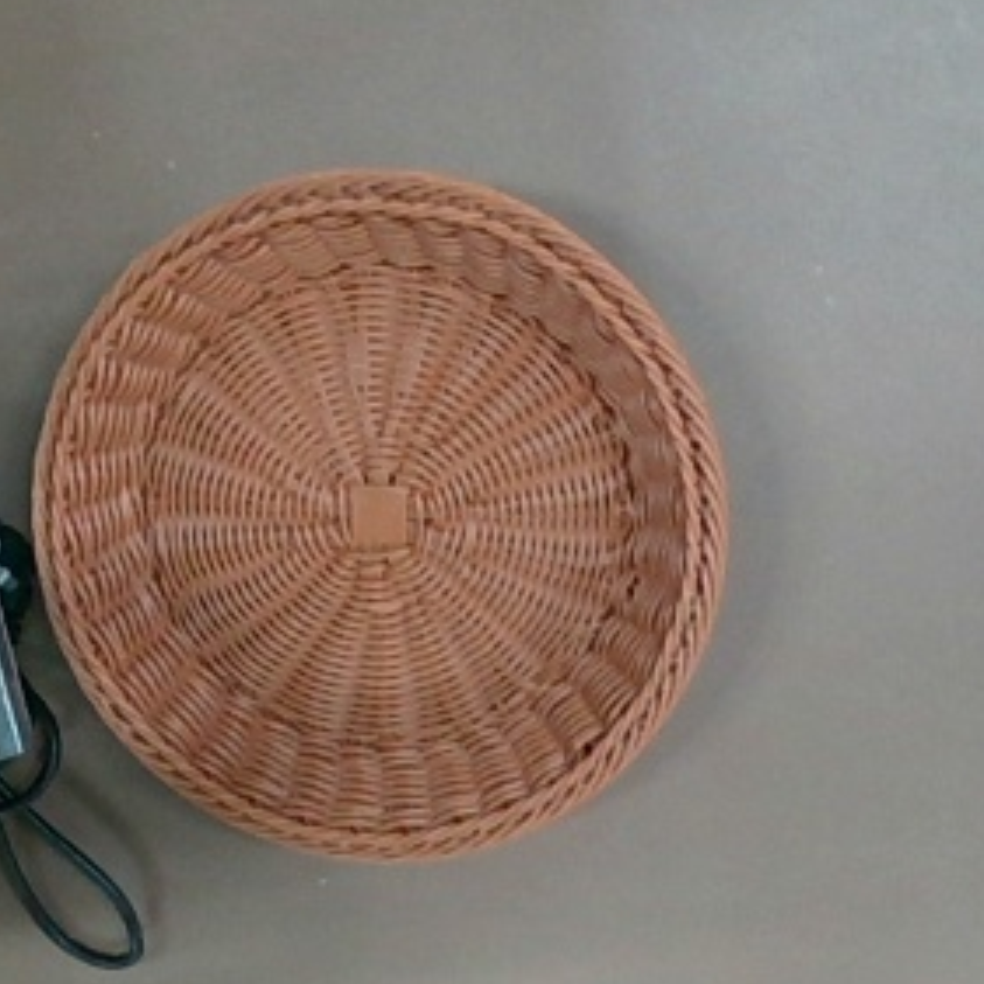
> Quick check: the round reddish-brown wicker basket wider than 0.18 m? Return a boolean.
true
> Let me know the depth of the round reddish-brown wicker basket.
I'd estimate 0.599 m.
